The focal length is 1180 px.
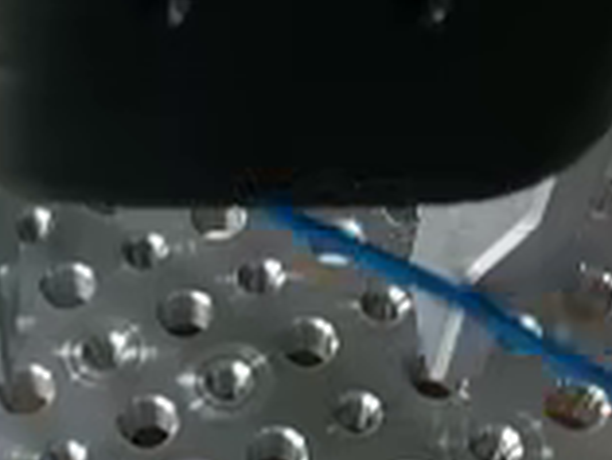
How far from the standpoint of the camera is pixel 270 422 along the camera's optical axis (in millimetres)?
178

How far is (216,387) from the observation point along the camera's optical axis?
182 millimetres

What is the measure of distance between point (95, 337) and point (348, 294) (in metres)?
0.041

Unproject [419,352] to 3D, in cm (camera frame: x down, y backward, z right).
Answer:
(1.9, -18.6, 1.7)

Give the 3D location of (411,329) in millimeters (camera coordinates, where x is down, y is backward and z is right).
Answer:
(16, -189, 16)

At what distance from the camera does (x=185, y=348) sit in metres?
0.185

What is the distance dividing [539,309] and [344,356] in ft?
0.103

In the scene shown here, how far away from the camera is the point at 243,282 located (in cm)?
19.4

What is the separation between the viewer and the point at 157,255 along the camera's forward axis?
197 millimetres

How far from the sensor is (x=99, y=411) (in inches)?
7.00

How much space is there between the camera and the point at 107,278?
0.192 m

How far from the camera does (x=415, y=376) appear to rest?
0.602 feet

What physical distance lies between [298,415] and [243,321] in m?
0.018

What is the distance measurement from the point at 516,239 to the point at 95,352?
2.95 inches

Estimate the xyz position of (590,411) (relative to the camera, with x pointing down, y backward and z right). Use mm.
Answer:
(27, -183, 42)

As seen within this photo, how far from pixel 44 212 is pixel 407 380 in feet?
0.218

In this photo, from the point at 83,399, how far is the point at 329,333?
4.0 centimetres

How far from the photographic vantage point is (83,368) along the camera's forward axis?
182 mm
